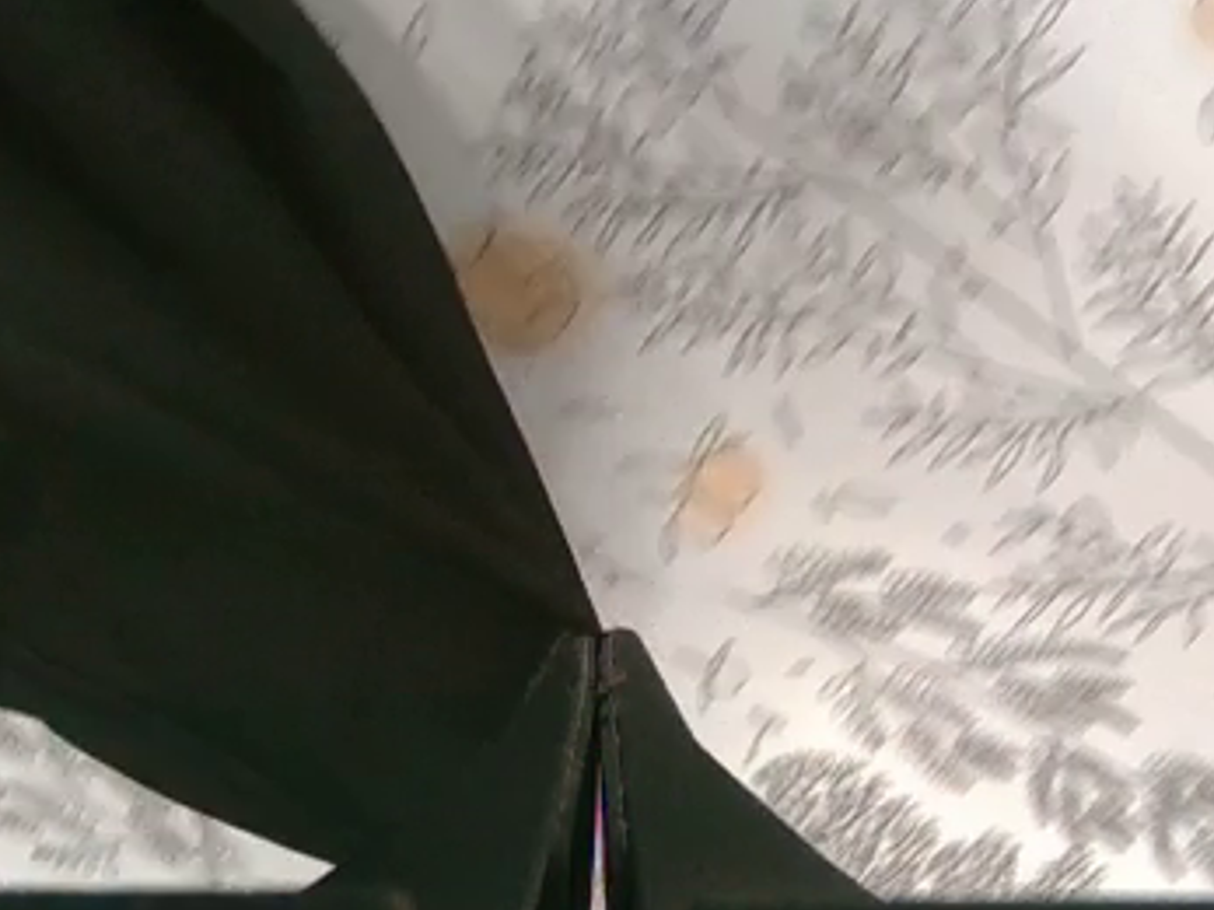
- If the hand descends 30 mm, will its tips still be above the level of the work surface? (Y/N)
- Y
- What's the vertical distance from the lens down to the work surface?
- 195 mm
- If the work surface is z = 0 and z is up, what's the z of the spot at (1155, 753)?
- 0 mm
